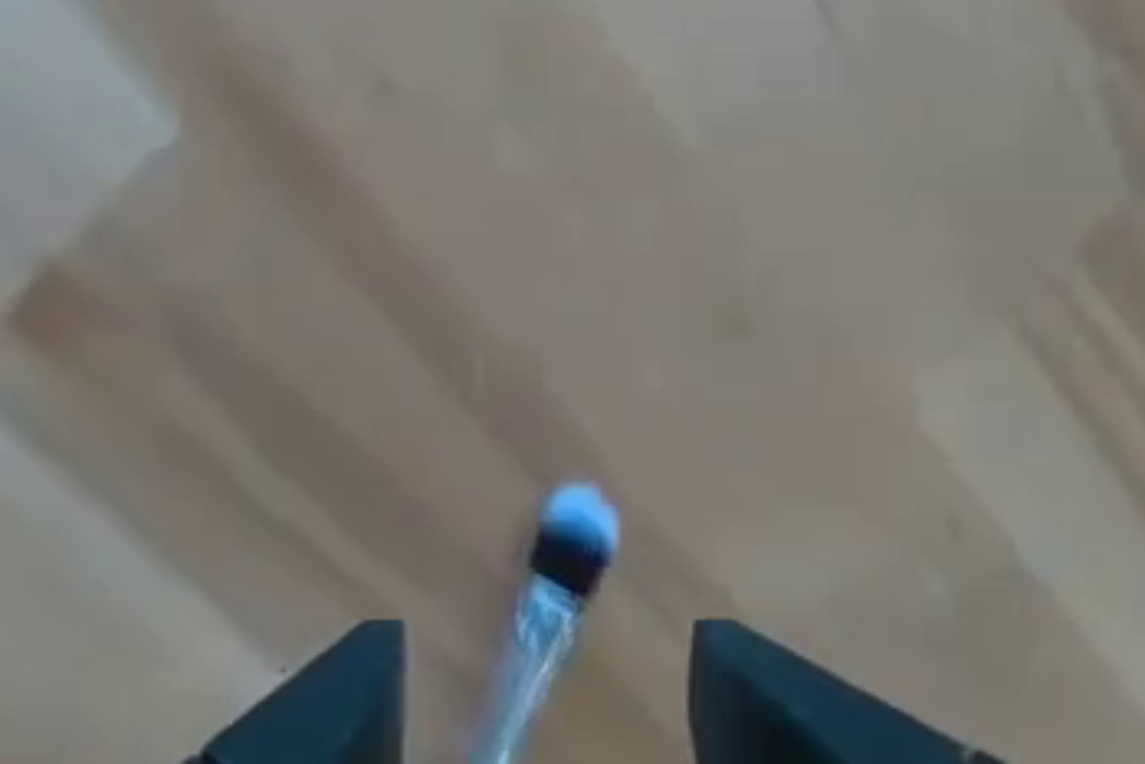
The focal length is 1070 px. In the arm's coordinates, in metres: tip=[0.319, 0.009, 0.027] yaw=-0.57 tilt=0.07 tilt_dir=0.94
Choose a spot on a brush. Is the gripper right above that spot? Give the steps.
Brush: at (523, 657)
Spot straight below the gripper: (536, 548)
Error right in the picture ≈ -0.002 m
Error up in the picture ≈ -0.015 m
Picture right, in the arm's axes = (cos(yaw), sin(yaw)) = (cos(-0.57), sin(-0.57)) = (0.842, -0.540)
Picture up, in the arm's axes = (-sin(yaw), cos(yaw)) = (0.540, 0.842)
Move = error right × picture right + error up × picture up = -0.002 × (0.842, -0.540) + (-0.015) × (0.540, 0.842) = (-0.010, -0.012) m
New position = tip + move = (0.319, 0.009) + (-0.010, -0.012) = (0.309, -0.003) m
Distance to move = √((-0.010)² + (-0.012)²) = 0.016 m
Lined up (within 0.02 m)? 0.016 < 0.02, so yes
